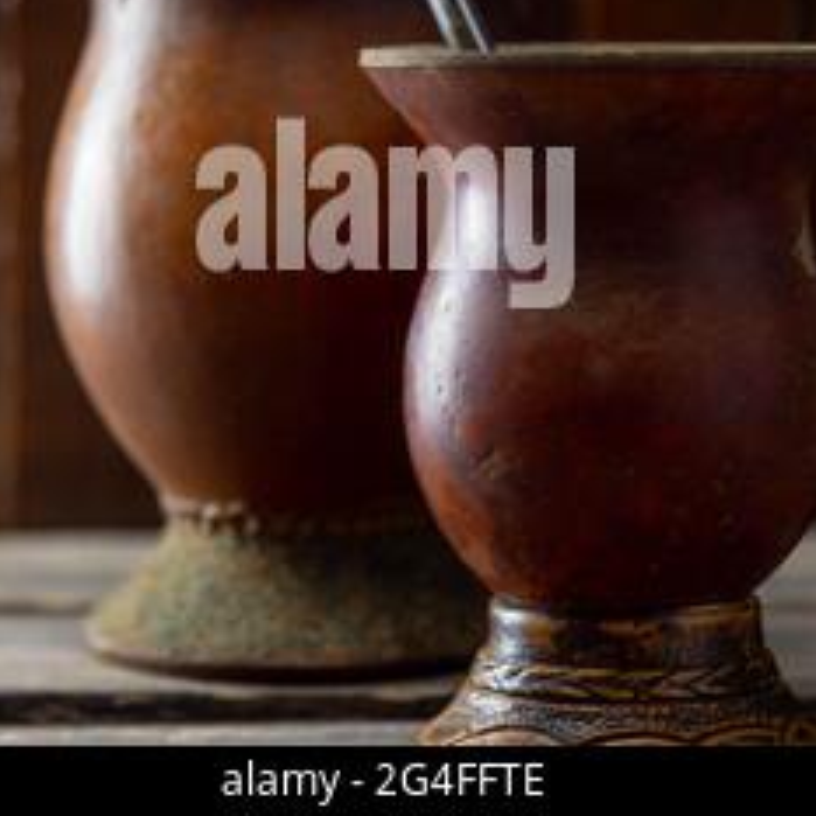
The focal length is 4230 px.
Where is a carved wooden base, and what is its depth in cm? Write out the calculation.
Position in the image: (628, 684)
Edges: (464, 688), (782, 684)
Size in pixels = √((782 − 464)² + (688 − 684)²) = 318 px
True size ≈ 5.2 cm
Distance from the camera = focal length × true size ÷ size in pixels = 4230 × 5.2 ÷ 318 = 69.2 cm
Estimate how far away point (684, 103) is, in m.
0.661
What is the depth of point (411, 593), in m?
0.757
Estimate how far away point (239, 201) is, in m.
0.736
